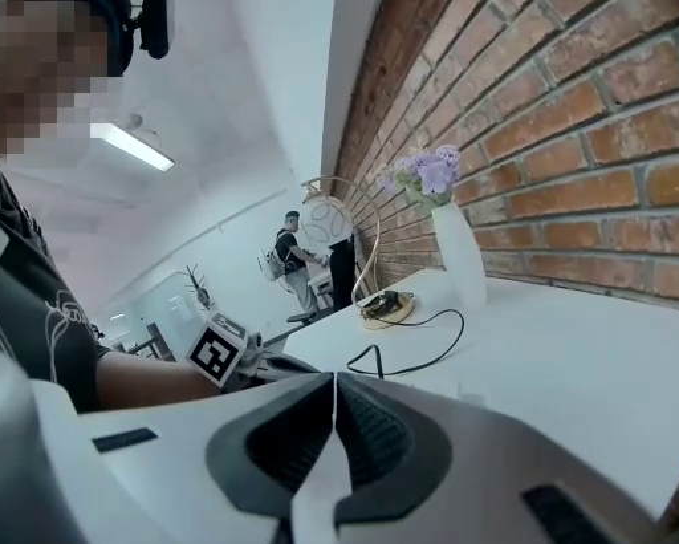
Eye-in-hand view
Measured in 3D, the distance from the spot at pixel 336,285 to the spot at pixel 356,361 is 996 mm.
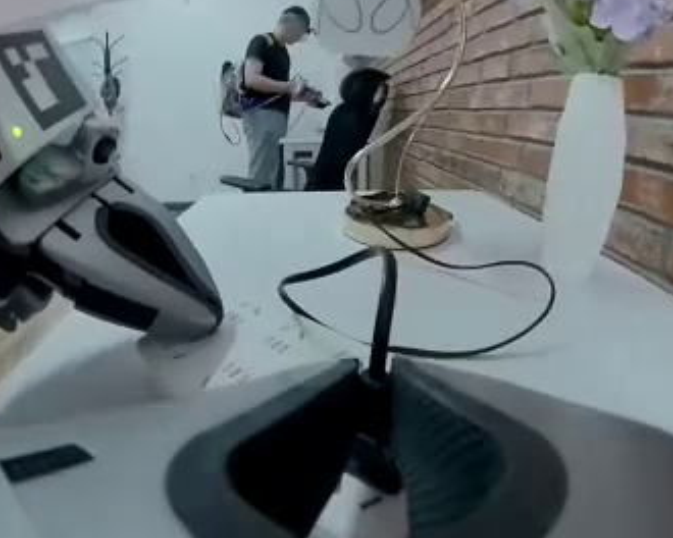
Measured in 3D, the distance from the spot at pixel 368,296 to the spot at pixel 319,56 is 2765 mm.
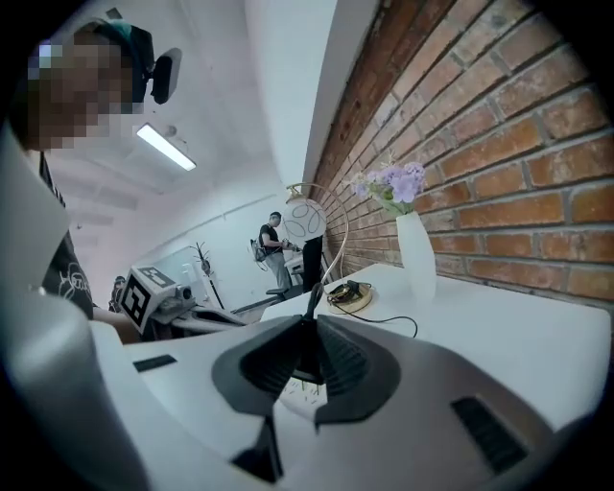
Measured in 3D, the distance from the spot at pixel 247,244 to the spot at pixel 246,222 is 437 mm.
